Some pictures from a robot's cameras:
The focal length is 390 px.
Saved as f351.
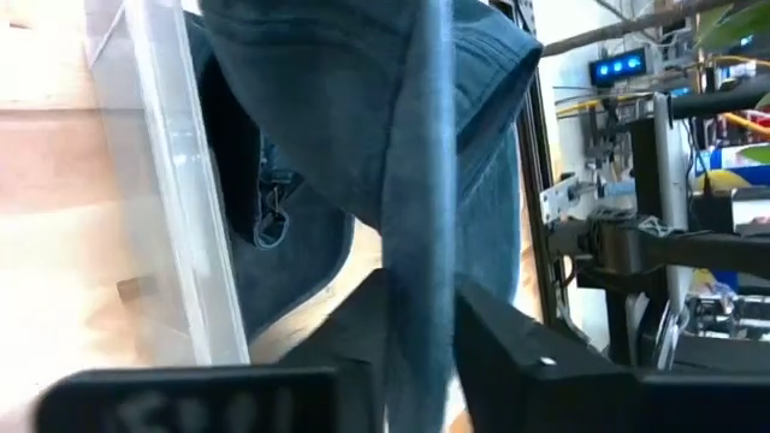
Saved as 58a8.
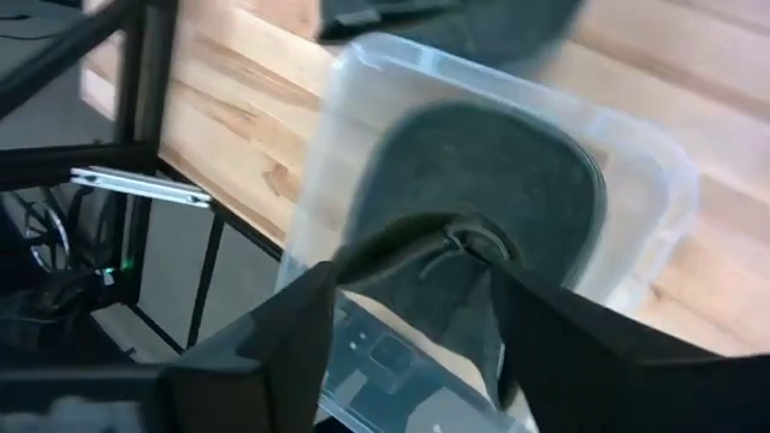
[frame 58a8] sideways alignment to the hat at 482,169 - Right: 5.7 centimetres.
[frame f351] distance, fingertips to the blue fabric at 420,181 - 3.3 centimetres.
